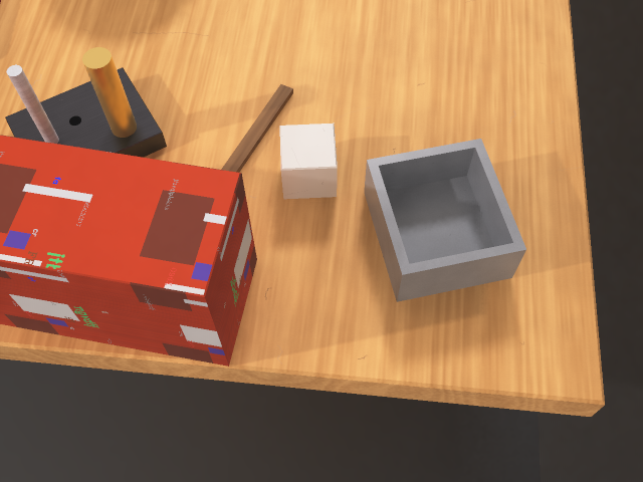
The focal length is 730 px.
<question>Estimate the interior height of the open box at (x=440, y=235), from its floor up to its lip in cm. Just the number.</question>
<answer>3</answer>
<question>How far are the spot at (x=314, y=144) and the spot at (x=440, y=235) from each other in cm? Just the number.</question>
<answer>10</answer>
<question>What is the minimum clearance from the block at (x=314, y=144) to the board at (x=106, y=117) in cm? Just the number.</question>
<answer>8</answer>
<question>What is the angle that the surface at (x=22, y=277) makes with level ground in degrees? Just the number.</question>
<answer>90</answer>
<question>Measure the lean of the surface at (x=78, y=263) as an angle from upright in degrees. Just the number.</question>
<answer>90</answer>
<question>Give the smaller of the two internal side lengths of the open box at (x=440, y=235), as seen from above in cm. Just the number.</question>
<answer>6</answer>
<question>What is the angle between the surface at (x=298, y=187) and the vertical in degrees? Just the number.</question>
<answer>0</answer>
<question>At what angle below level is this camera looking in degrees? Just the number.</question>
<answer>61</answer>
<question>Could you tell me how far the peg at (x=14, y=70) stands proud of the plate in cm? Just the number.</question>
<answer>7</answer>
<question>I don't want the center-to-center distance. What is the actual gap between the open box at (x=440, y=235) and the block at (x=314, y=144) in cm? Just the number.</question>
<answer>2</answer>
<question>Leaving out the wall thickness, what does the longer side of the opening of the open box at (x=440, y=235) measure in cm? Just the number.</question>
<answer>7</answer>
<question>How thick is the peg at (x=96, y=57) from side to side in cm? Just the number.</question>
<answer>2</answer>
